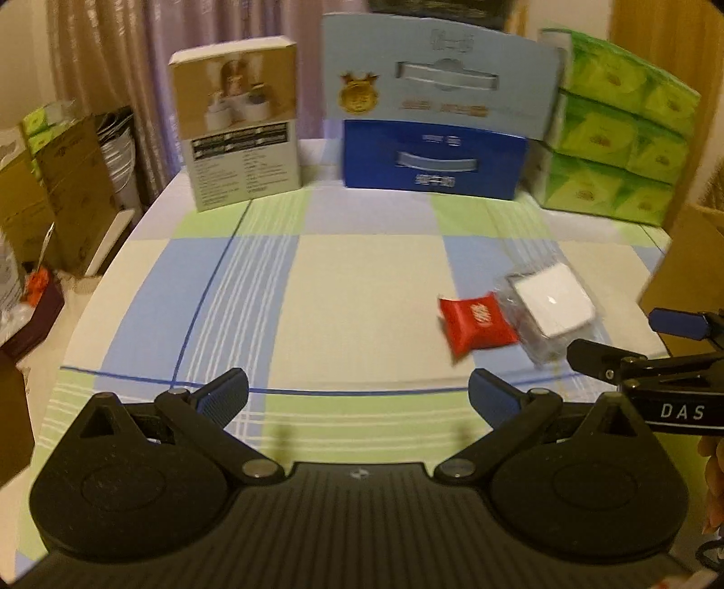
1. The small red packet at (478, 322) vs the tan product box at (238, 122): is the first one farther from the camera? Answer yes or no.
no
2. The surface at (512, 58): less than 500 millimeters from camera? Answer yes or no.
yes
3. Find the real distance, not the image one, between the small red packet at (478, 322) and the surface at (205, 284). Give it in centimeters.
23 centimeters
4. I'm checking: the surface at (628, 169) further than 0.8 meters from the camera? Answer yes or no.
no
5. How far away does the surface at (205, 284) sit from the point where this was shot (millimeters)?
278 millimeters
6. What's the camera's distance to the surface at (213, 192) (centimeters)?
35 centimeters
